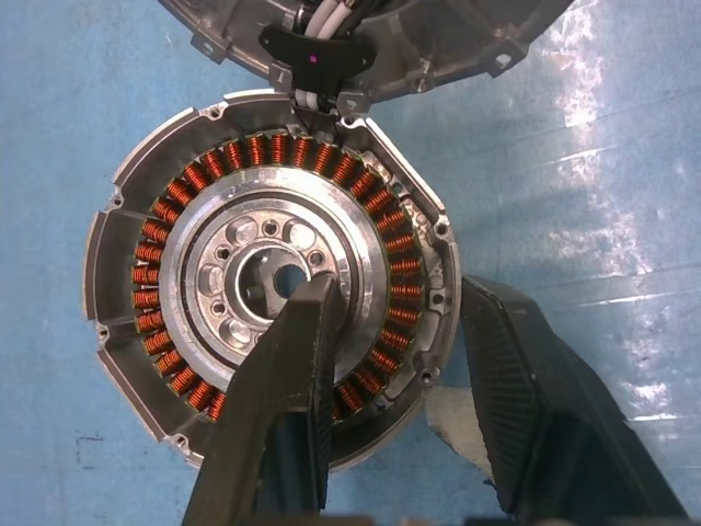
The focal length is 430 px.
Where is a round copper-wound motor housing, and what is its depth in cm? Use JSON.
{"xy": [230, 197], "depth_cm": 11.6}
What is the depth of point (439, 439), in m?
0.117
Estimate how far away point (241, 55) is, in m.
0.100
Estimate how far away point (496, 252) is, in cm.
10.9
